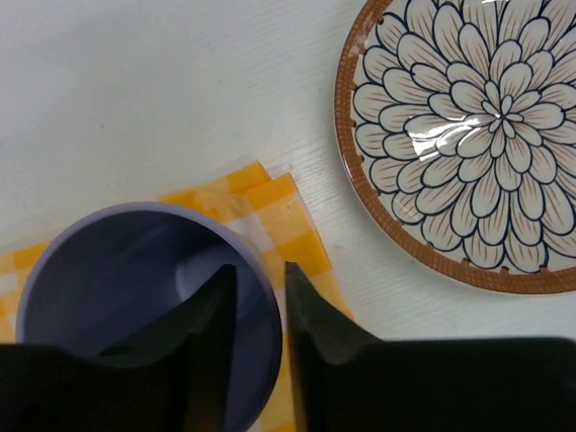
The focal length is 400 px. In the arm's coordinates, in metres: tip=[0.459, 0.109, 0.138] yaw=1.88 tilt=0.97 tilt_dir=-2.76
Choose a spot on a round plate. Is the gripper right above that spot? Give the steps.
Round plate: pixel (467, 86)
Where the gripper would land: (284, 266)
Gap right in the image ~ 0.112 m
Gap up in the image ~ 0.107 m
Image right, in the arm's axes = (cos(yaw), sin(yaw)) = (cos(1.88), sin(1.88)) = (-0.304, 0.953)
Image up, in the arm's axes = (-sin(yaw), cos(yaw)) = (-0.953, -0.304)
Move = gap right * image right + gap up * image up = 0.112 * (-0.304, 0.953) + 0.107 * (-0.953, -0.304) = (-0.136, 0.074) m
New position = tip + move = (0.459, 0.109) + (-0.136, 0.074) = (0.323, 0.183) m
Length of the move = sqrt((-0.136)**2 + 0.074**2) = 0.155 m
Lined up (within 0.02 m)? 0.155 >= 0.02, so no
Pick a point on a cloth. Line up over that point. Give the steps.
Cloth: pixel (262, 207)
Where the gripper would land: (284, 266)
Gap right in the image ~ -0.012 m
Gap up in the image ~ 0.035 m
Image right, in the arm's axes = (cos(yaw), sin(yaw)) = (cos(1.88), sin(1.88)) = (-0.304, 0.953)
Image up, in the arm's axes = (-sin(yaw), cos(yaw)) = (-0.953, -0.304)
Move = gap right * image right + gap up * image up = -0.012 * (-0.304, 0.953) + 0.035 * (-0.953, -0.304) = (-0.030, -0.022) m
New position = tip + move = (0.459, 0.109) + (-0.030, -0.022) = (0.429, 0.087) m
Length of the move = sqrt((-0.030)**2 + (-0.022)**2) = 0.037 m
Lined up before the move (within 0.02 m)? 0.037 >= 0.02, so no
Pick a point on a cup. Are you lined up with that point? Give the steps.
Cup: pixel (136, 258)
Where the gripper would land: (284, 266)
Gap right in the image ~ -0.058 m
Gap up in the image ~ 0.006 m
Image right, in the arm's axes = (cos(yaw), sin(yaw)) = (cos(1.88), sin(1.88)) = (-0.304, 0.953)
Image up, in the arm's axes = (-sin(yaw), cos(yaw)) = (-0.953, -0.304)
Move = gap right * image right + gap up * image up = -0.058 * (-0.304, 0.953) + 0.006 * (-0.953, -0.304) = (0.012, -0.057) m
New position = tip + move = (0.459, 0.109) + (0.012, -0.057) = (0.471, 0.052) m
Length of the move = sqrt(0.012**2 + (-0.057)**2) = 0.058 m
Lined up (within 0.02 m)? 0.058 >= 0.02, so no
